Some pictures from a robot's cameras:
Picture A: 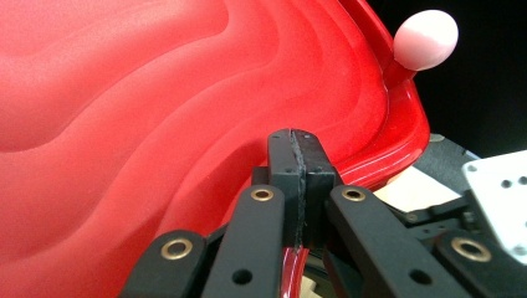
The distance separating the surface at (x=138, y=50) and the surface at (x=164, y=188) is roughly 4.7 cm.
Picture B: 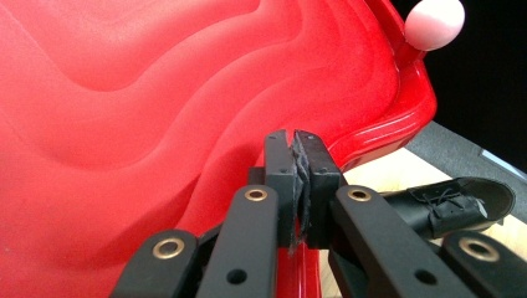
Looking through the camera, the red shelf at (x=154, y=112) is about 9.6 cm away.
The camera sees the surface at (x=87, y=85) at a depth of 8.8 cm.
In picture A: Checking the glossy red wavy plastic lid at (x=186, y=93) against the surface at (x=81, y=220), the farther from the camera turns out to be the glossy red wavy plastic lid at (x=186, y=93).
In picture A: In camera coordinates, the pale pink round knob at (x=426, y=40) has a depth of 13.3 cm.
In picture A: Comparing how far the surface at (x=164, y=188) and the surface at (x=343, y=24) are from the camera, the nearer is the surface at (x=164, y=188).
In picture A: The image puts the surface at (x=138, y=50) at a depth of 8.9 cm.
